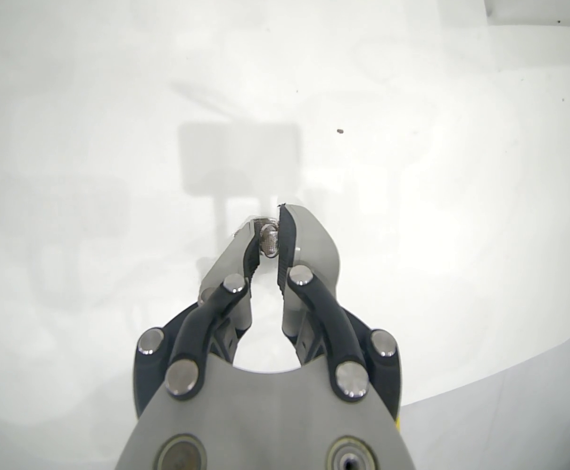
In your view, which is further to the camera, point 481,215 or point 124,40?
point 481,215

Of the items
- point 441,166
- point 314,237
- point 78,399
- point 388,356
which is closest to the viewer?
point 388,356

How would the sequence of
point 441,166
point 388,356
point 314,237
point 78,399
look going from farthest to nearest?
point 78,399 > point 441,166 > point 314,237 > point 388,356

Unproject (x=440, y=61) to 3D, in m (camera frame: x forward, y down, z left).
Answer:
(0.134, -0.110, -0.099)

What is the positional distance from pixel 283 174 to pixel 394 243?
0.318 ft

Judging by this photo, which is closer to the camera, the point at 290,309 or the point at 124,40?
the point at 290,309

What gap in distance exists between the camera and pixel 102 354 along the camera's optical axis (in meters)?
0.166

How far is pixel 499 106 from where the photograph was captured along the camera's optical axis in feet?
0.481

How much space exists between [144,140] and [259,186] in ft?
0.239

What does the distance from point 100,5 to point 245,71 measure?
0.086m

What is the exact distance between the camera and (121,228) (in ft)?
0.461

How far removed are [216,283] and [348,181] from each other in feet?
0.350

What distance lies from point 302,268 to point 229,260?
3.4 cm

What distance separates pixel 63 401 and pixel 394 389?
26.5cm

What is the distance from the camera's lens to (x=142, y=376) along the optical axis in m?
0.064

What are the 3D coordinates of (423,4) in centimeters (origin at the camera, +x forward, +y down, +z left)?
(12.2, -14.0, -8.5)

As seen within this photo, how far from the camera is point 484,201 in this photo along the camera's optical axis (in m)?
0.169

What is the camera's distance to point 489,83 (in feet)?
0.460

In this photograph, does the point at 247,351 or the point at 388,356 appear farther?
the point at 247,351

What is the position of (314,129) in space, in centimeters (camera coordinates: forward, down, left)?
(13.8, -6.5, -1.8)

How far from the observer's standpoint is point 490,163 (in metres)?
0.160

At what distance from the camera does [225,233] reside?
0.495 feet

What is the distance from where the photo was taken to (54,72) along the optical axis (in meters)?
0.108
